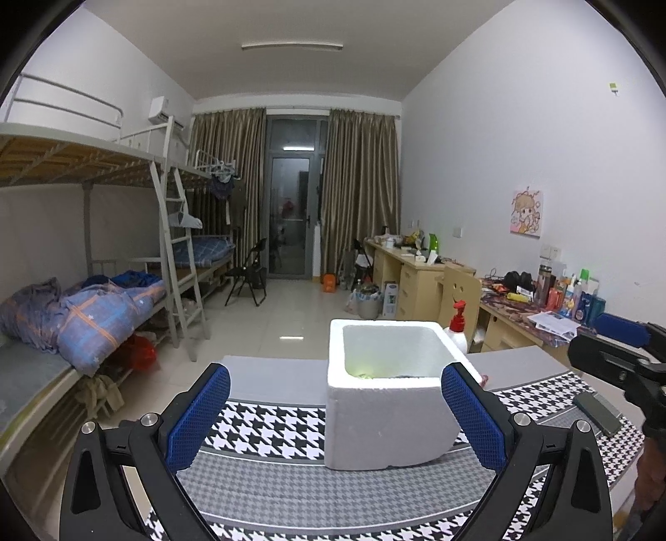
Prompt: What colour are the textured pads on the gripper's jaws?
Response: The textured pads are blue.

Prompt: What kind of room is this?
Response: A dormitory room with bunk beds

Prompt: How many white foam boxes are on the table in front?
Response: There is one white foam box.

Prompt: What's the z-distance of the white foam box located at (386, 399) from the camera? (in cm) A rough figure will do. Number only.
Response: 24

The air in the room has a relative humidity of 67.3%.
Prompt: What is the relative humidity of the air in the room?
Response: 67.3%

